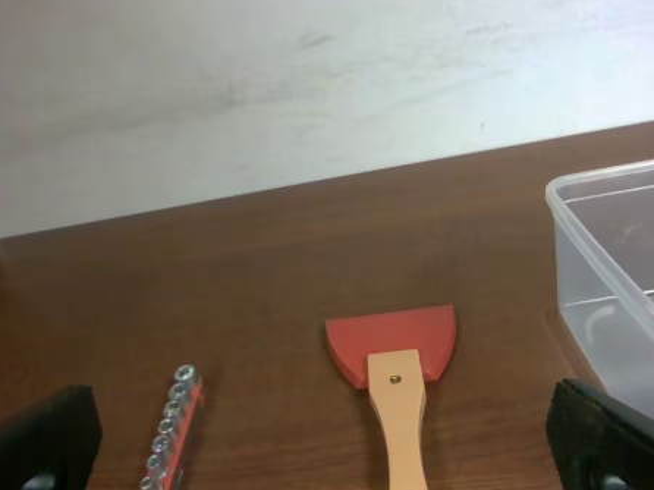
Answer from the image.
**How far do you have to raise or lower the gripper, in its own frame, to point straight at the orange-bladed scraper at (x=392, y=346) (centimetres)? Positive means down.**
14.0

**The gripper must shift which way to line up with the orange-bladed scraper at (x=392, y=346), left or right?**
right

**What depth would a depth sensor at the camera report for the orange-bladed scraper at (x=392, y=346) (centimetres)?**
33.0

